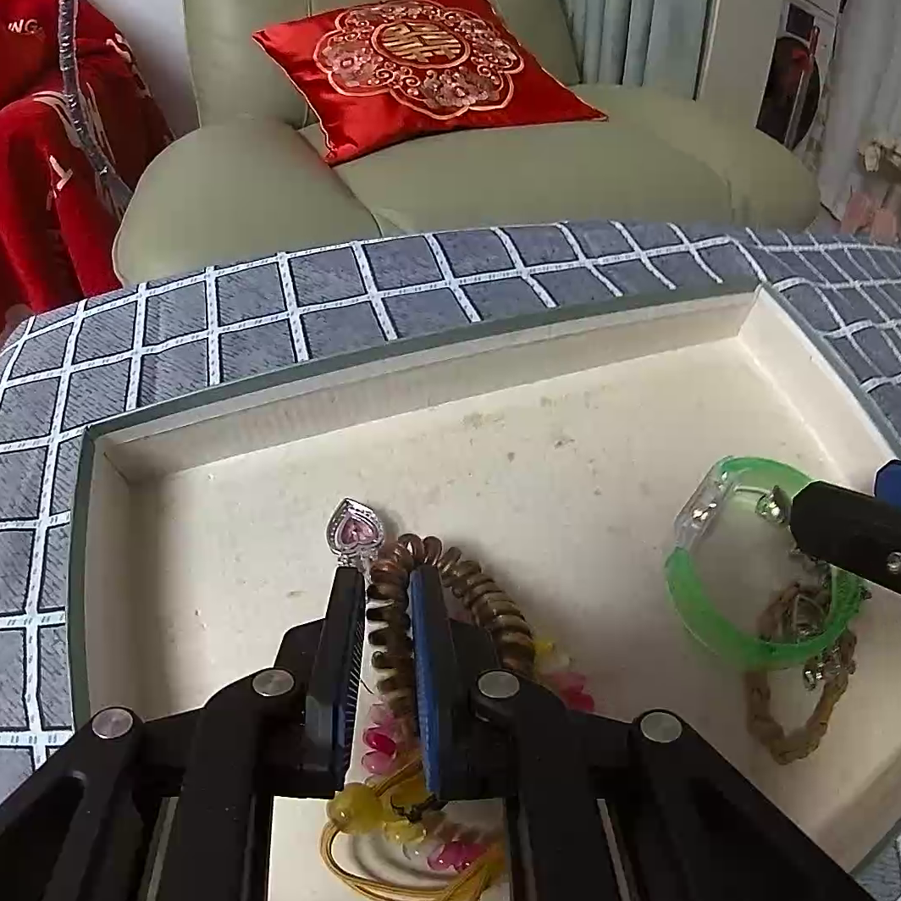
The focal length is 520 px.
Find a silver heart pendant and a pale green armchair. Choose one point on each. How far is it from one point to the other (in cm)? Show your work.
Silver heart pendant: at (355, 536), depth ~ 15.6 cm
Pale green armchair: at (469, 166), depth ~ 53.0 cm
Offset across the image ~ 36.3 cm
Depth offset = 53.0 - 15.6 = 37.4 cm
Total distance = sqrt(offset across the image**2 + depth offset**2) = sqrt(36.3**2 + 37.4**2) = 52.1 cm
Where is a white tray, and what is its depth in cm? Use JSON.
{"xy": [469, 421], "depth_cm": 18.8}
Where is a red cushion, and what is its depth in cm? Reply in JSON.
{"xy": [417, 63], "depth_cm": 58.3}
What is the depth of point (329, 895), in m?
0.10
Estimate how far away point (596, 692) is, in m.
0.13
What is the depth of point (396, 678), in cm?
11.7
